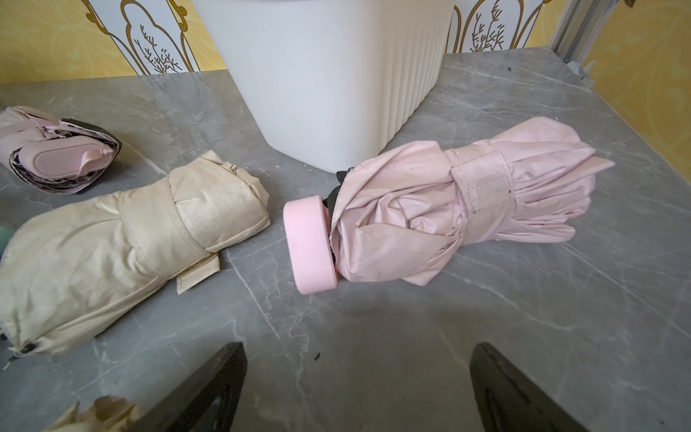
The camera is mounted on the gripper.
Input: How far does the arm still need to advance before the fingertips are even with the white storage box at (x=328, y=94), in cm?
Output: Approx. 12.0 centimeters.
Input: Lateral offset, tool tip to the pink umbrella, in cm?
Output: Right 6.3 centimeters.
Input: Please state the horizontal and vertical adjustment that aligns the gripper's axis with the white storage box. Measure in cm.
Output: Left 1.8 centimeters / up 8.4 centimeters.
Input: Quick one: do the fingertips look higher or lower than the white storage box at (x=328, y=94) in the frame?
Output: Lower.
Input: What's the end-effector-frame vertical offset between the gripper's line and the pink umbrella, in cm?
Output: Up 3.3 centimeters.
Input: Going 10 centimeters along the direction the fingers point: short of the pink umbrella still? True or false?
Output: False.
